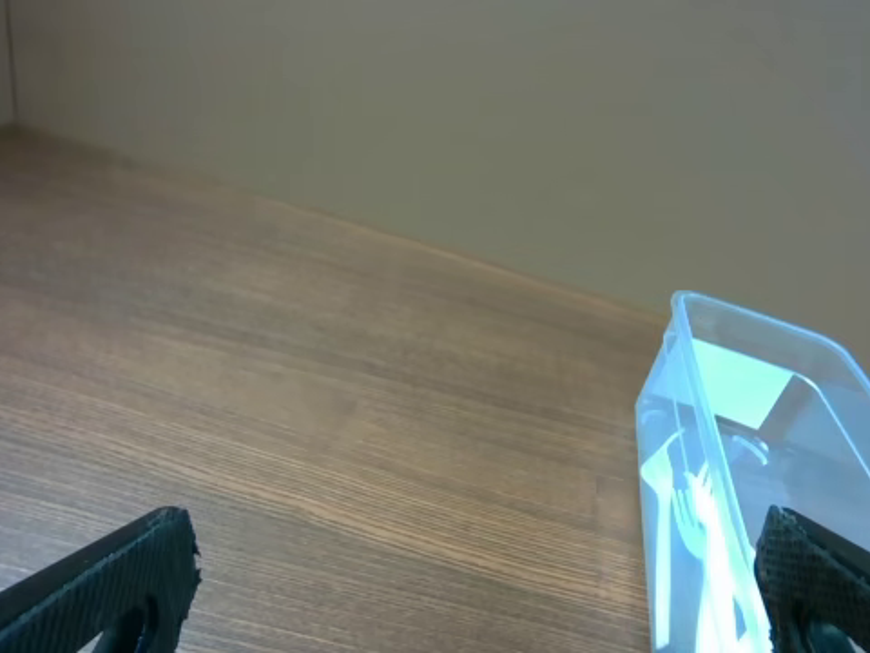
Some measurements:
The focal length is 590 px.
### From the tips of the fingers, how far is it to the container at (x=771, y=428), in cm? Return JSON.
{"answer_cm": 44.1}

